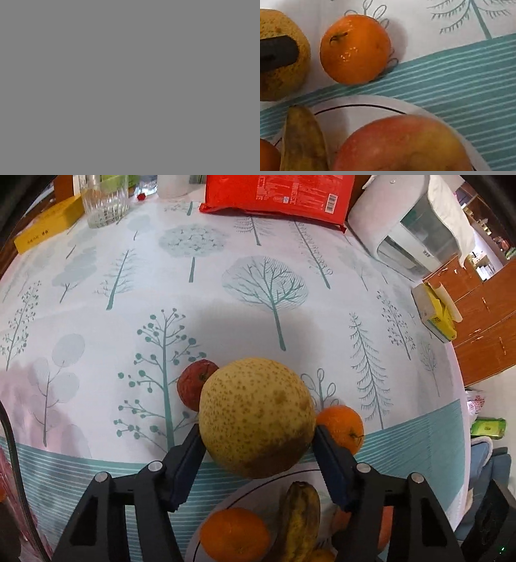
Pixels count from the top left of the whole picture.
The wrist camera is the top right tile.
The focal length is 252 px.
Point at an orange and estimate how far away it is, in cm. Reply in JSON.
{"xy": [355, 53], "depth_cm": 13.7}
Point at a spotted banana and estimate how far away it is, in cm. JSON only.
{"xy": [298, 159], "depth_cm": 13.2}
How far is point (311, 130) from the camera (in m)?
0.140
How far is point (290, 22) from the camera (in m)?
0.160
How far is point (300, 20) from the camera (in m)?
0.213
